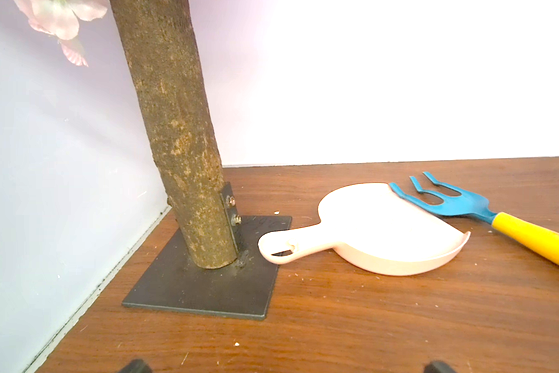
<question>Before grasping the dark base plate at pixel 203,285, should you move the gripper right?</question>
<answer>no</answer>
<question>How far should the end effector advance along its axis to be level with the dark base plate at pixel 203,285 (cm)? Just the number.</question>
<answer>15.6</answer>
